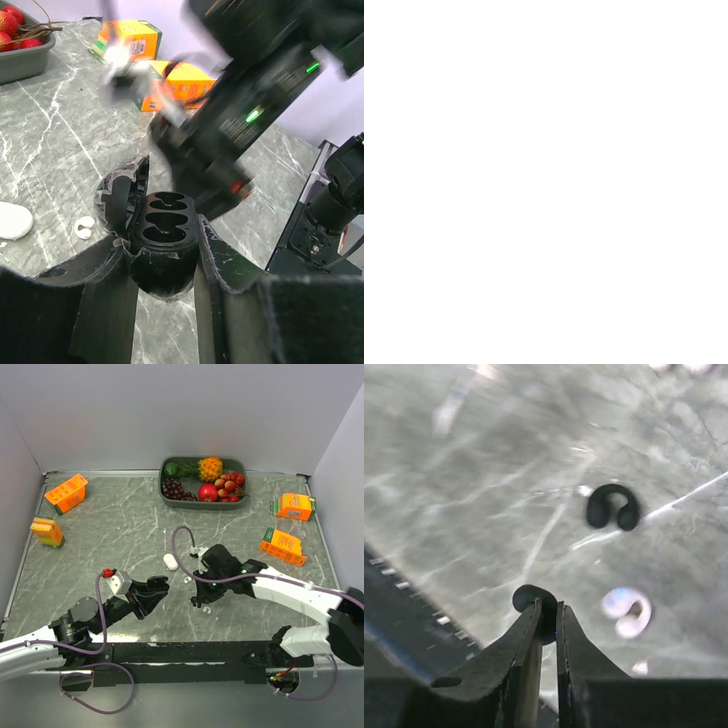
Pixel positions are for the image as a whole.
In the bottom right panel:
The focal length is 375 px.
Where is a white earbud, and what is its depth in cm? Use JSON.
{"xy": [627, 611], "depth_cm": 20.0}
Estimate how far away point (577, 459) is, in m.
0.185
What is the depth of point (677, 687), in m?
0.033
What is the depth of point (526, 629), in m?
0.112
